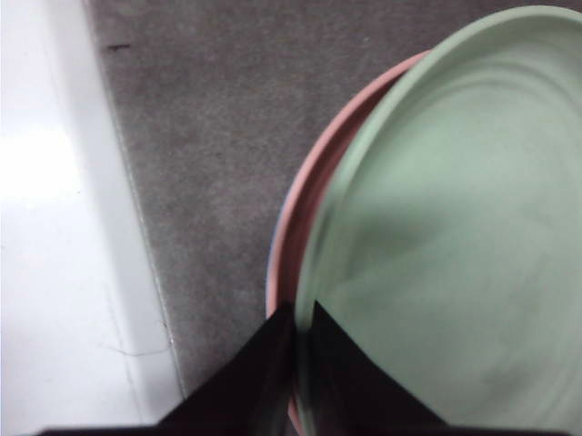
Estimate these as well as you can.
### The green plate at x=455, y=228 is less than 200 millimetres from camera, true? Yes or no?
yes

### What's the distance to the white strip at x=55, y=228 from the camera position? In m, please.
roughly 0.15 metres

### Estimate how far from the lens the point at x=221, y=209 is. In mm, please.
roughly 167 millimetres

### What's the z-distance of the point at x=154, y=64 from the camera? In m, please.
roughly 0.16 metres

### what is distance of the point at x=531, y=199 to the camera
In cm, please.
roughly 17 centimetres

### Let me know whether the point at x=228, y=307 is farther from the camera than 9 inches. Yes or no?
no

